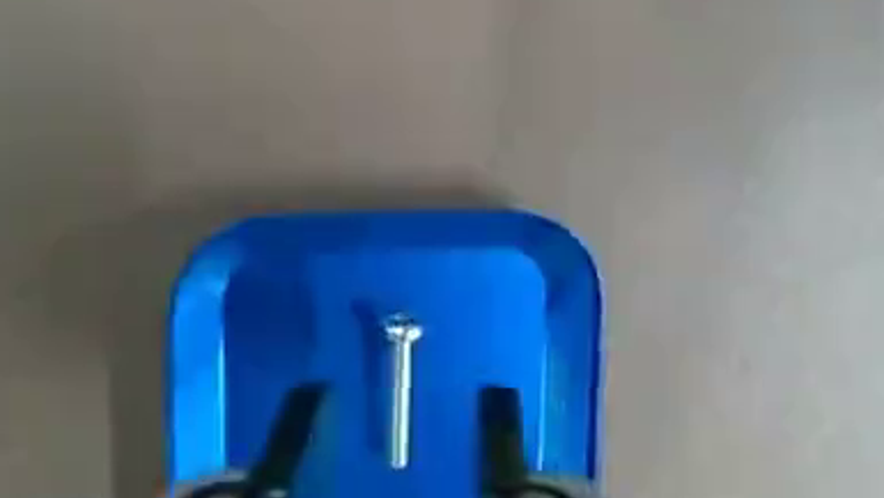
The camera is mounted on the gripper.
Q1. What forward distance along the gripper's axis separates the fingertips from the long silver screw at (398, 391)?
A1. About 0.8 inches

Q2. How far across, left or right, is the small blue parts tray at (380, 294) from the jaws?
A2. Left by 0.3 inches

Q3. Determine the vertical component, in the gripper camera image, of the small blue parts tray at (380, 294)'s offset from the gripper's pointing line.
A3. Up by 0.7 inches

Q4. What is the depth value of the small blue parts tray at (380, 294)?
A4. About 6.9 inches

